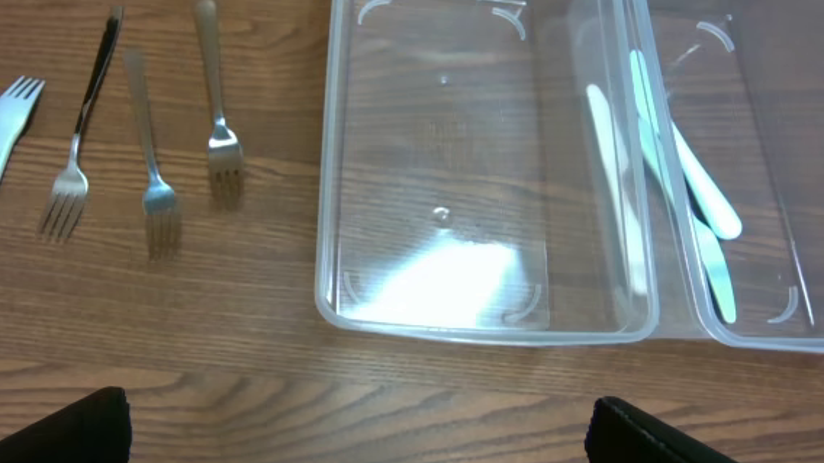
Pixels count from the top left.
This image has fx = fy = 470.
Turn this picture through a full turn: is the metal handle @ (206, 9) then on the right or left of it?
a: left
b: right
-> a
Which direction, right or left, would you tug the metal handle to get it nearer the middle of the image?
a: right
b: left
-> a
